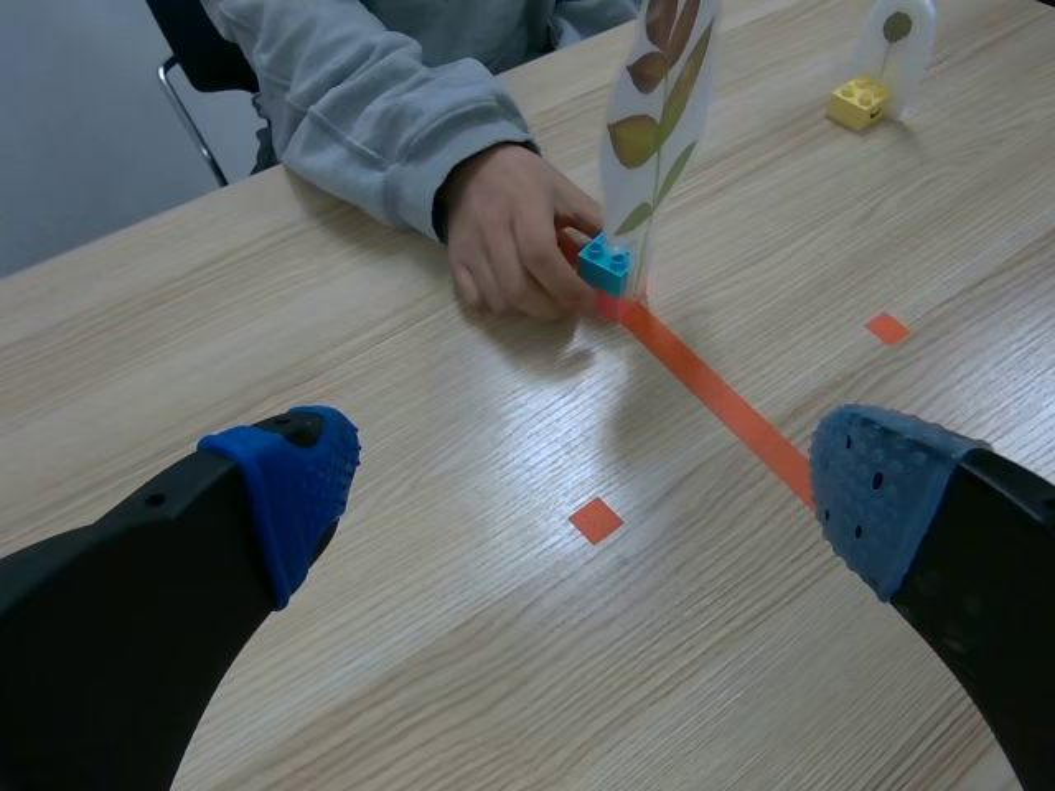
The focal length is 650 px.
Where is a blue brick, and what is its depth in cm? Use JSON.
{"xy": [602, 264], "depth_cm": 38.1}
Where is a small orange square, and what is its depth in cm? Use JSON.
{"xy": [595, 519], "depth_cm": 33.1}
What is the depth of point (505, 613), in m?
0.308
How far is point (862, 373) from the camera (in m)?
0.369
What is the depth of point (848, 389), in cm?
36.4
